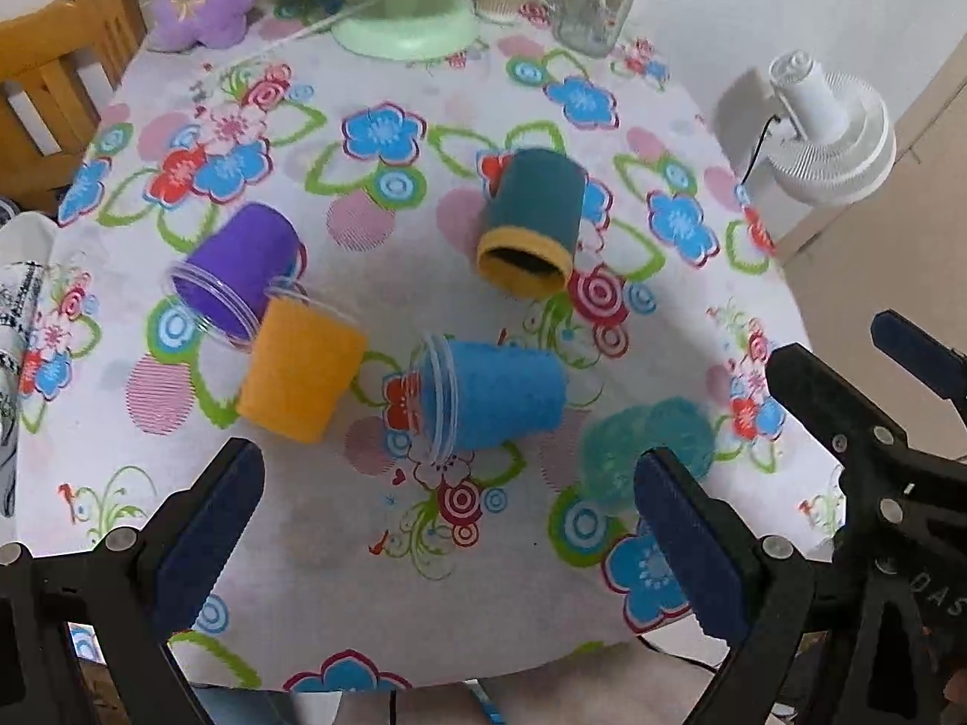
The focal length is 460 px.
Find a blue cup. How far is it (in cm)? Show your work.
Pixel: (480, 397)
Opposite edges: (482, 343), (498, 445)
Span in the image = √((498 − 482)² + (445 − 343)²) = 103 px
Actual span ≈ 5.8 cm
Distance from the camera = focal length × actual span / span in the image = 460 × 5.8 / 103 = 25.9 cm
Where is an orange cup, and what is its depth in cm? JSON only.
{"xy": [310, 346], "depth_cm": 24.5}
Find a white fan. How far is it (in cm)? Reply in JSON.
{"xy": [817, 174], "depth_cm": 57.4}
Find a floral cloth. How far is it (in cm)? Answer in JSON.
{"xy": [380, 565], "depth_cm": 24.9}
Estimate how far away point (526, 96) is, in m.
0.440
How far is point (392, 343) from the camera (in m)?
0.312
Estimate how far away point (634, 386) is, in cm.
31.7
